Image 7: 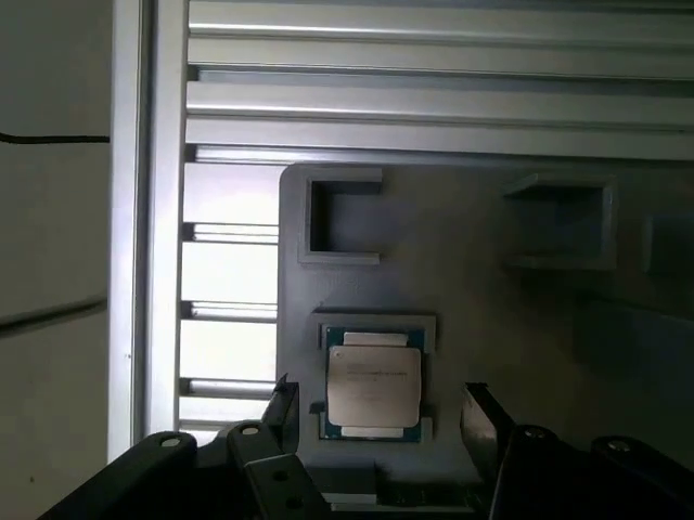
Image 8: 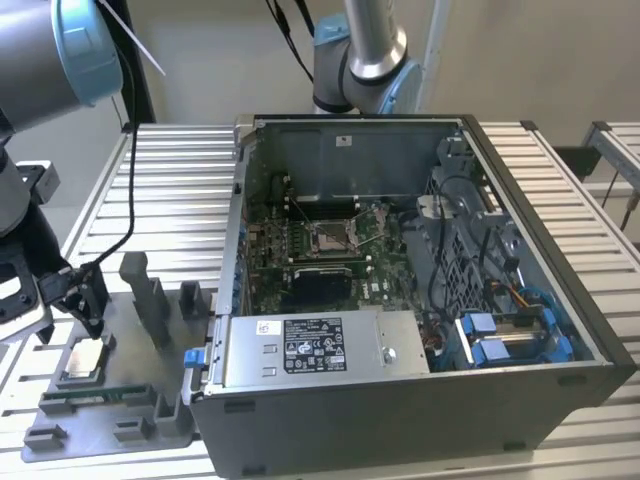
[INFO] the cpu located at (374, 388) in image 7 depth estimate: 19.5 cm
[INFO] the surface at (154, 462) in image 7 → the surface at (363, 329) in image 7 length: 12.1 cm
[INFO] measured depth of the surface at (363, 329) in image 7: 19.8 cm
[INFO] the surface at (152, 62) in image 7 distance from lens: 21.5 cm
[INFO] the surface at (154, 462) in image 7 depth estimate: 8.7 cm
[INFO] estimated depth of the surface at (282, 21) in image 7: 21.1 cm
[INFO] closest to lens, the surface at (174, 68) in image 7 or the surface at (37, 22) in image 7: the surface at (174, 68) in image 7
